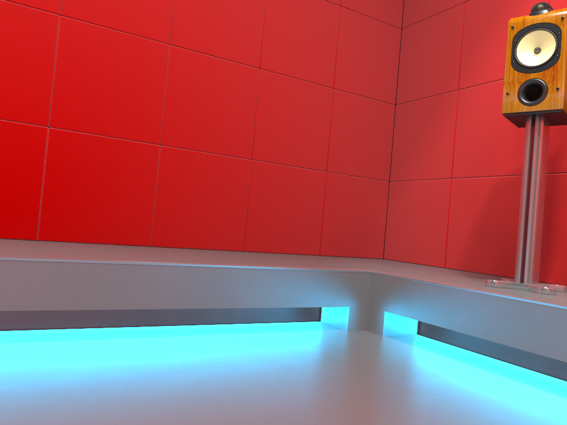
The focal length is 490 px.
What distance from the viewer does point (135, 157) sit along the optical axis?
235cm

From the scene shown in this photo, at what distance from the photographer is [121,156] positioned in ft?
7.59

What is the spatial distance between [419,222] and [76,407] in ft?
7.54

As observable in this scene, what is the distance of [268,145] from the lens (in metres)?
2.71

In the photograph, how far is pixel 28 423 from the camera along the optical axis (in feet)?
2.99

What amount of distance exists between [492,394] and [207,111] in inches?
72.3

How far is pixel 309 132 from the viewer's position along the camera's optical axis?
285 cm

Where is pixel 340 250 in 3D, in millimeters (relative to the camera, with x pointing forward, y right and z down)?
(2979, 348, 233)

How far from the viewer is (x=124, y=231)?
2.33 metres

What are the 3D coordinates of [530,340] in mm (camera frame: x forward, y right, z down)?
(1440, 724, 376)

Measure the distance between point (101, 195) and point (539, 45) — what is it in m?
1.91

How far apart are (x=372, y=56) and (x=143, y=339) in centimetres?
227

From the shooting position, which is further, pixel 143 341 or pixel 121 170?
pixel 121 170

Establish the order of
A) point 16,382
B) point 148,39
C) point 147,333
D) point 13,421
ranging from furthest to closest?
point 148,39, point 147,333, point 16,382, point 13,421

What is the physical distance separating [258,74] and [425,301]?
1.54 m

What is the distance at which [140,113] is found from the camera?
7.72 feet

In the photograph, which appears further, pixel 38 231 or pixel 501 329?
pixel 38 231

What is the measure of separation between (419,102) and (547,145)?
4.03 ft

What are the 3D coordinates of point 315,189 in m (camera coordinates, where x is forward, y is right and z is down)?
(2.88, 0.19, -0.13)

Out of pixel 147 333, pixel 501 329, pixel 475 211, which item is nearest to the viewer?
pixel 501 329

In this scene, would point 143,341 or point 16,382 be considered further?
point 143,341

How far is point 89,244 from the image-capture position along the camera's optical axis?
7.24 ft

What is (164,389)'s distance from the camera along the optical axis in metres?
1.15
